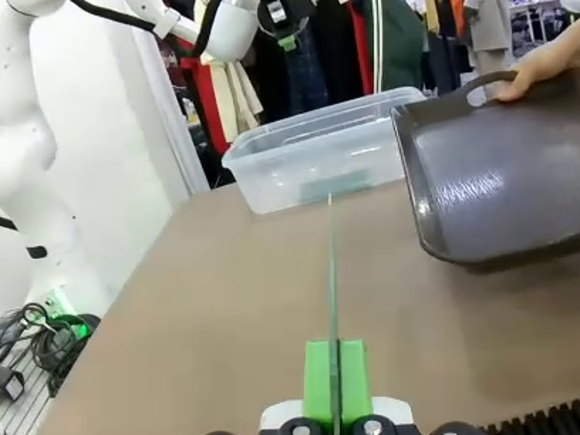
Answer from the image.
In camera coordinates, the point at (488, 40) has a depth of 292cm.
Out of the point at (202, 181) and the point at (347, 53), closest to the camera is the point at (347, 53).
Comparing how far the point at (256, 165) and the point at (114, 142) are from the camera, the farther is the point at (114, 142).
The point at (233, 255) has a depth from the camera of 70cm.
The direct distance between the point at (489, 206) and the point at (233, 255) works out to 39cm.
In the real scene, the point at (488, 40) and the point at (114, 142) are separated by 231cm, point to point.
